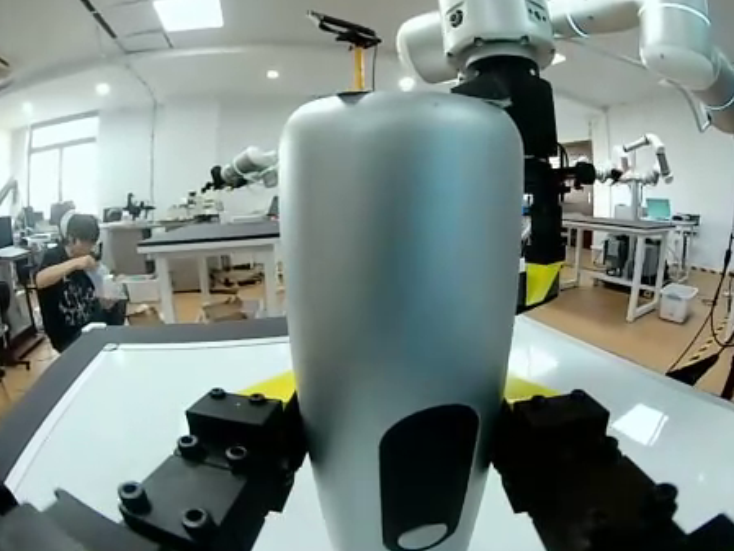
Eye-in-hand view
When pixel (115, 213) and pixel (268, 13) are compared by camera distance, the farther is pixel (115, 213).
From the look of it, pixel (378, 53) is 3.4 m from the camera.
The depth at pixel (264, 107) is 4.4 m.
Of pixel (332, 404) and pixel (154, 185), the more remote from the camera is pixel (154, 185).
The distance from the camera to pixel (146, 215) is 3.9 m.
Taking depth into account, pixel (378, 53) and pixel (154, 185) are 3.6 m apart.
Between pixel (332, 404) and pixel (115, 213), the distance is 4.7 m.
